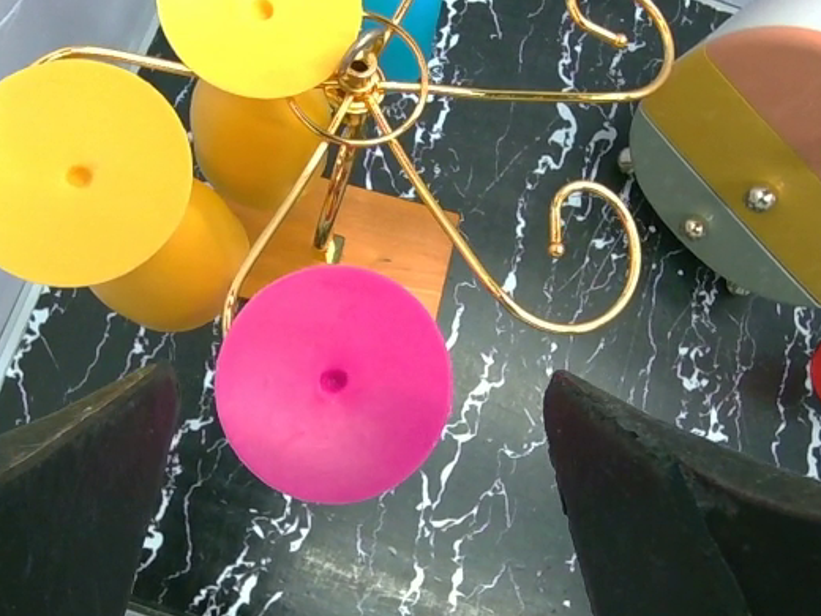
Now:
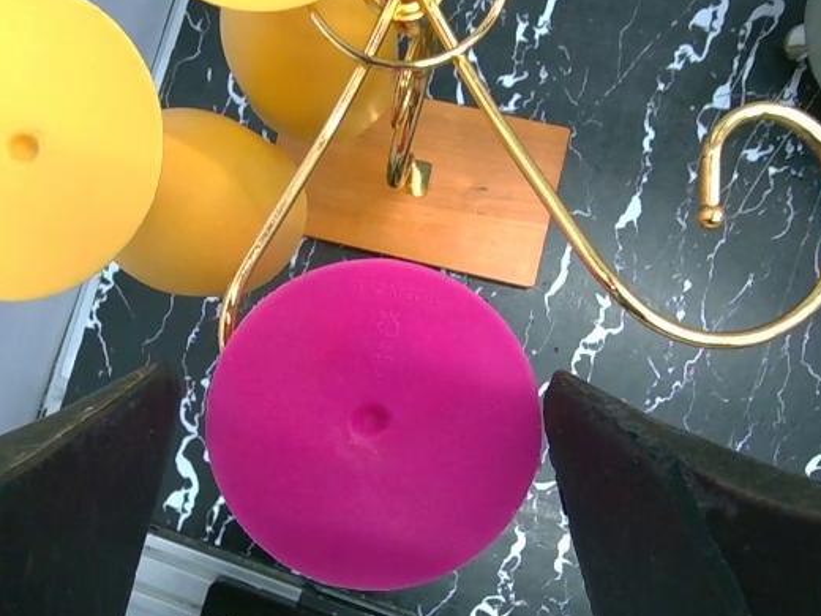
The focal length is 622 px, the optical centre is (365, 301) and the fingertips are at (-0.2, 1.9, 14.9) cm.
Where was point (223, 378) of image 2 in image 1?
[227, 347]
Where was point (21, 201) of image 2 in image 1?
[74, 215]
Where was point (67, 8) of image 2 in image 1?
[124, 81]
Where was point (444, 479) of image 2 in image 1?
[390, 427]
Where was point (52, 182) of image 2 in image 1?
[100, 203]
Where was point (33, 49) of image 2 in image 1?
[96, 108]
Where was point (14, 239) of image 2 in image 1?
[67, 242]
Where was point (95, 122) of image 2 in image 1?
[140, 162]
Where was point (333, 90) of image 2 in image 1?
[294, 163]
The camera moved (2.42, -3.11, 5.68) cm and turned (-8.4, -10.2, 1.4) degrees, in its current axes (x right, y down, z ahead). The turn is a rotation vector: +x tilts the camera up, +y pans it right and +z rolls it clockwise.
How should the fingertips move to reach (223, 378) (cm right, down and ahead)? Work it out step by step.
In image 1: (227, 347)
Lens distortion: small
Corrected for the turn = (227, 347) rotated by (8.4, 10.2, -1.4) degrees = (340, 257)
Shift in y = 257 − 378 = -121 px
Pixels from centre = 257 − 301 = -44 px
Depth = (focal length × move down − pixels from centre × move ahead) ÷ shift = (622 × (-3.11) − (-44) × 5.68) ÷ (-121) = (-1934.42 − (-249.92)) ÷ (-121) = -1684.5 ÷ (-121) = 13.9 cm
Right of the camera = (x − centre x) × depth ÷ focal length = (223 − 365) × 13.9 ÷ 622 = -3.2 cm
Down from the camera = (y − centre y) × depth ÷ focal length = (378 − 301) × 13.9 ÷ 622 = 1.7 cm
Offset = (right, down, depth) − fingertips = (-3.2, 1.7, 13.9) − (-0.2, 1.9, 14.9) = (-3.0, -0.2, -1.0) cm
Between the fingers? maybe
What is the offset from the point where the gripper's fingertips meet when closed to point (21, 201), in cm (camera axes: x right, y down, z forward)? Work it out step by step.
In image 1: (74, 215)
Lens distortion: small
Corrected for the turn = (74, 215) rotated by (8.4, 10.2, -1.4) degrees = (191, 134)
Shift in x = 191 − 21 = 170 px
Pixels from centre = 191 − 365 = -174 px
Depth = (focal length × move right − pixels from centre × move ahead) ÷ shift = (622 × 2.42 − (-174) × 5.68) ÷ 170 = (1505.24 − (-988.32)) ÷ 170 = 2493.56 ÷ 170 = 14.7 cm
Right of the camera = (x − centre x) × depth ÷ focal length = (21 − 365) × 14.7 ÷ 622 = -8.1 cm
Down from the camera = (y − centre y) × depth ÷ focal length = (201 − 301) × 14.7 ÷ 622 = -2.4 cm
Offset = (right, down, depth) − fingertips = (-8.1, -2.4, 14.7) − (-0.2, 1.9, 14.9) = (-7.9, -4.3, -0.2) cm
Between the fingers? no
